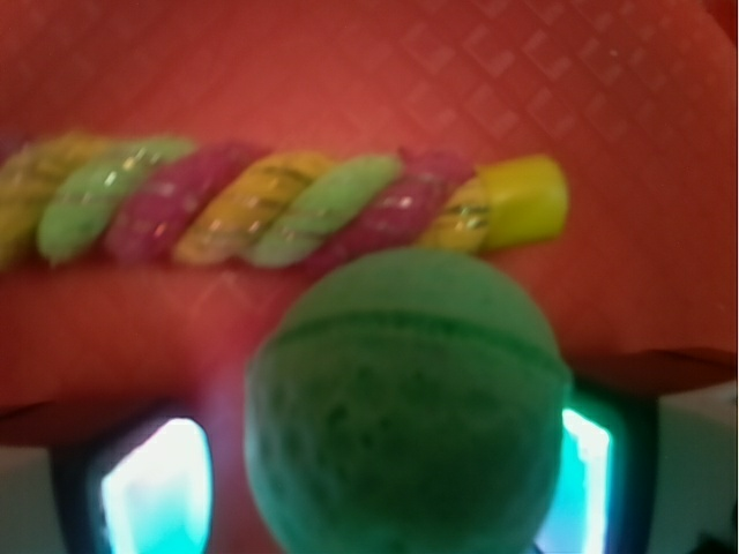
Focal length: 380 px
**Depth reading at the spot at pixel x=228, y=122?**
3 inches

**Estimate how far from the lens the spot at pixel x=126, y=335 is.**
3 inches

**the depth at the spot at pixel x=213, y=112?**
3 inches

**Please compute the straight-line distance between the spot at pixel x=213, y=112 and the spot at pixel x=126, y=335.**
2 inches

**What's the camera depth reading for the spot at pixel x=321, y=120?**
4 inches

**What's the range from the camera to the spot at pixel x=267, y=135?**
3 inches

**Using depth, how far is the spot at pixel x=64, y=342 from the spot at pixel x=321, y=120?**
3 inches

